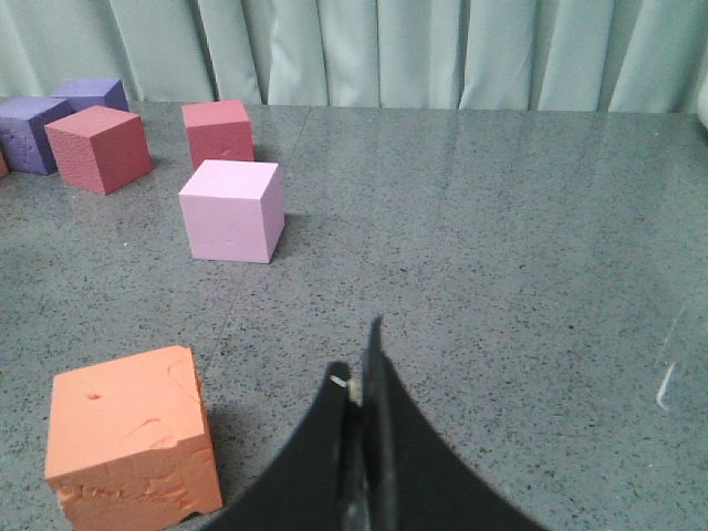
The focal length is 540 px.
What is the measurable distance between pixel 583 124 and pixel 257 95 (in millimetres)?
416

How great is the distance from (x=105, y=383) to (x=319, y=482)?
0.219 metres

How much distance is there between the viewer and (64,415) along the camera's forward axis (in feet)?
0.797

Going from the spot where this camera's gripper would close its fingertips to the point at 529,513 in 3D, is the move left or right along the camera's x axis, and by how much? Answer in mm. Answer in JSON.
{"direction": "right", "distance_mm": 84}

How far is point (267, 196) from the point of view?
0.419 meters

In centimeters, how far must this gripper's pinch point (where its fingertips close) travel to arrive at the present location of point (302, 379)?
22.7

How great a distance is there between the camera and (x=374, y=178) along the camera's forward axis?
0.554 m

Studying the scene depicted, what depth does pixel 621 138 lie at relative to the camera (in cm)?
63.1

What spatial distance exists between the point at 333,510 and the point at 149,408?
0.205 metres

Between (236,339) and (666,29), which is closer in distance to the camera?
(236,339)

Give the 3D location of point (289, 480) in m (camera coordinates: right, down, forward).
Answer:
(-0.008, 0.030, 0.072)

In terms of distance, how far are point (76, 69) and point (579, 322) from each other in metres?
0.693

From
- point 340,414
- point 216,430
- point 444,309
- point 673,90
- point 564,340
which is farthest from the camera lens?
point 673,90

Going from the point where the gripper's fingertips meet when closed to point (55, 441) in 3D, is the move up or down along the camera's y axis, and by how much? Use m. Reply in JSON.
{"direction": "down", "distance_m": 0.048}

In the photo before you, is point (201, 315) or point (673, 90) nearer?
point (201, 315)

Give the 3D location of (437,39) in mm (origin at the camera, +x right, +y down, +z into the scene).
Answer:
(107, -262, 673)

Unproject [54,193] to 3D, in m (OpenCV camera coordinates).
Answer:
(-0.285, -0.057, 0.529)

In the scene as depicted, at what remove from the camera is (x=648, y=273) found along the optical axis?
0.423 metres

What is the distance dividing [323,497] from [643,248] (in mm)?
455

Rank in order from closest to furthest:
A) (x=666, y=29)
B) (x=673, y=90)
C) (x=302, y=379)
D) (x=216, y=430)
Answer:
(x=216, y=430) < (x=302, y=379) < (x=666, y=29) < (x=673, y=90)

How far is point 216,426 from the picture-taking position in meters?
0.309

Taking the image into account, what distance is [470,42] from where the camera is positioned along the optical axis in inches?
26.22

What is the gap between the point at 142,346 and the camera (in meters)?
0.360

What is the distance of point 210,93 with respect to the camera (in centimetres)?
73.0

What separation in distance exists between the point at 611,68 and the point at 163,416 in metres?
0.667

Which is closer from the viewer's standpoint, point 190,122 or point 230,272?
point 230,272

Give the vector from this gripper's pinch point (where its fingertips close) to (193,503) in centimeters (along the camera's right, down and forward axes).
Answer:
(-7.7, 8.7, 14.3)
